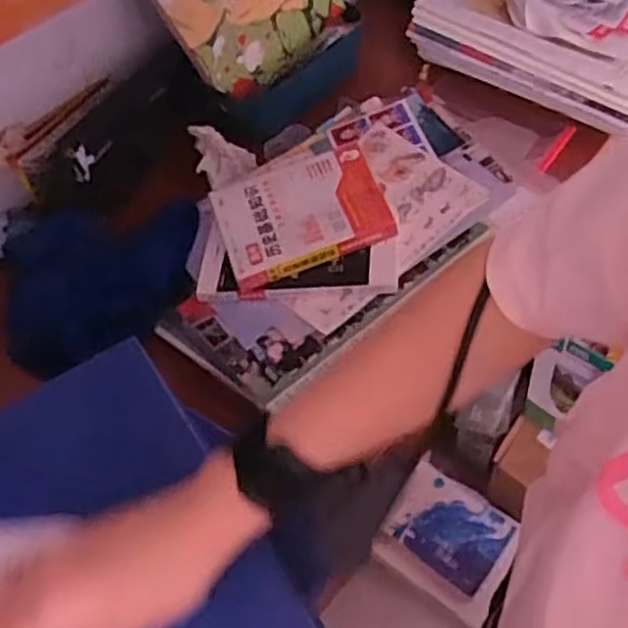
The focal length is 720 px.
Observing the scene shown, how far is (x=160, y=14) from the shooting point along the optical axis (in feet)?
2.29

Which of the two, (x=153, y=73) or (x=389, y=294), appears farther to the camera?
(x=153, y=73)

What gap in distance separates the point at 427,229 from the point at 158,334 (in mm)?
250

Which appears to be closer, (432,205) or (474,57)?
(432,205)

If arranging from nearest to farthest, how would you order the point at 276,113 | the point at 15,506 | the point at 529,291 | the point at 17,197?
the point at 529,291
the point at 15,506
the point at 17,197
the point at 276,113

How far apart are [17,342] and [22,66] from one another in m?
0.24

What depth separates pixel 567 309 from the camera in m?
0.33

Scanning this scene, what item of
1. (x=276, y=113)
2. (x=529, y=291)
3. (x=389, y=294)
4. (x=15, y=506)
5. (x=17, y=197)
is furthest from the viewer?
(x=276, y=113)

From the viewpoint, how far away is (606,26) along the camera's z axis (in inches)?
29.29

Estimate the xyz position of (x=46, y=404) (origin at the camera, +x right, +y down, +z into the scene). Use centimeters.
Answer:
(-17.1, 5.7, 51.5)

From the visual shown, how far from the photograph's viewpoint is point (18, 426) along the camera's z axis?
0.51 meters

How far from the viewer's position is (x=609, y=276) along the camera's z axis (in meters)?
0.30

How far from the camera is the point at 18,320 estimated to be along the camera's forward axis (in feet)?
2.15

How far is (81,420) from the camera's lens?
51.8 cm

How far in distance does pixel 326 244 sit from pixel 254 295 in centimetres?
7.5

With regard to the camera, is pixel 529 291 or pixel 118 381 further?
pixel 118 381

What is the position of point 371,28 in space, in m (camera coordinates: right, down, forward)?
(0.068, -0.336, 0.825)

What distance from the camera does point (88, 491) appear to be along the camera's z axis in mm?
513

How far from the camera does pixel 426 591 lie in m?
1.25

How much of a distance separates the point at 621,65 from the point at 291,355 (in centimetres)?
48.7

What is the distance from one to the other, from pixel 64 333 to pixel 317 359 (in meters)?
0.22

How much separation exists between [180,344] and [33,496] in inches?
6.63

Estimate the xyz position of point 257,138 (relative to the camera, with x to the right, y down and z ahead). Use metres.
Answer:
(-0.057, -0.189, 0.778)
